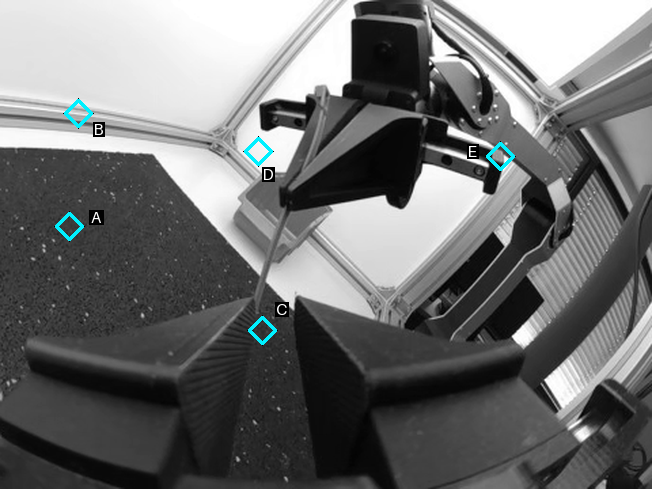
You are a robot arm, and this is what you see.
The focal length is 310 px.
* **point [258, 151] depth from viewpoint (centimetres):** 89.1
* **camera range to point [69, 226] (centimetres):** 26.5
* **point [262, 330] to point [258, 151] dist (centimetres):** 63.5
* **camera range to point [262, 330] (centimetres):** 41.6
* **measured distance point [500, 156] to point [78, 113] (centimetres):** 60.8
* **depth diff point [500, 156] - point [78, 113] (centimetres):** -22.9
